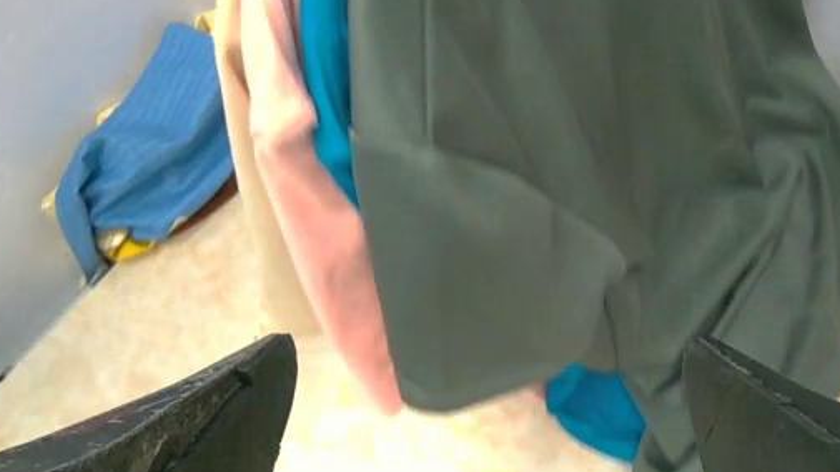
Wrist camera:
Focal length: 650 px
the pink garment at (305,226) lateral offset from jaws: Left: 3.3 inches.
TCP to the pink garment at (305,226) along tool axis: 4.4 inches.
